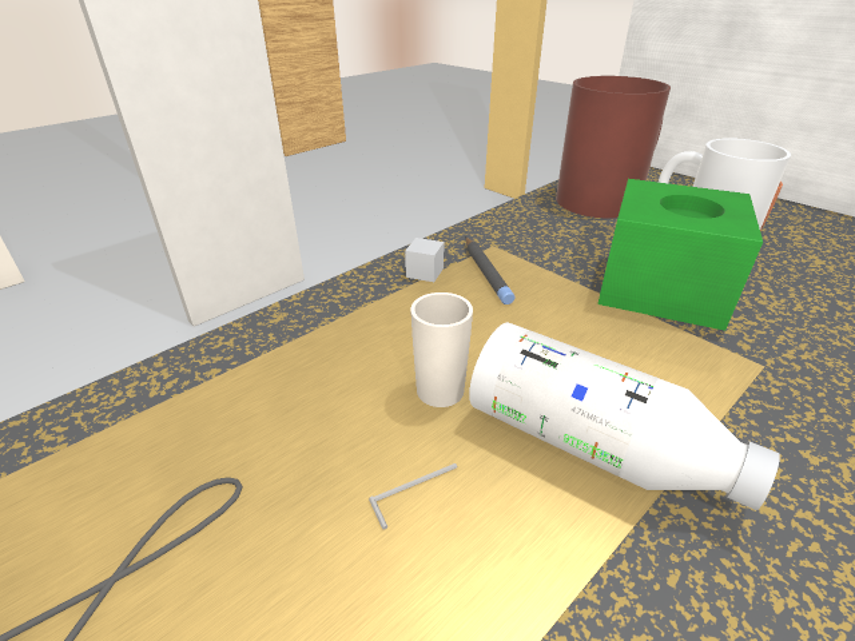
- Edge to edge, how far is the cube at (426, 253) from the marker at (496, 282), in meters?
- about 0.03 metres
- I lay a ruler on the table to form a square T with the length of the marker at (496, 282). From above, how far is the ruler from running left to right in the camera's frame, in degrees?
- about 14°
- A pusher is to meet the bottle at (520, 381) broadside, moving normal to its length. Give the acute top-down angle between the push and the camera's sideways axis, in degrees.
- about 55°
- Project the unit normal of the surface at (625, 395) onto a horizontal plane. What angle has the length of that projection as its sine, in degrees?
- about 22°
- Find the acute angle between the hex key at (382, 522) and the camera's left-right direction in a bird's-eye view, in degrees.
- about 26°
